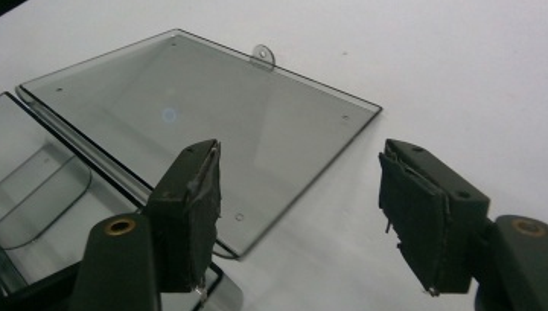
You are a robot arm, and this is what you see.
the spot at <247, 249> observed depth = 16.0 centimetres
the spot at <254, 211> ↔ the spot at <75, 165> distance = 12.3 centimetres
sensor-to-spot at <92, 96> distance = 24.5 centimetres
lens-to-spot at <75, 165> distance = 20.7 centimetres
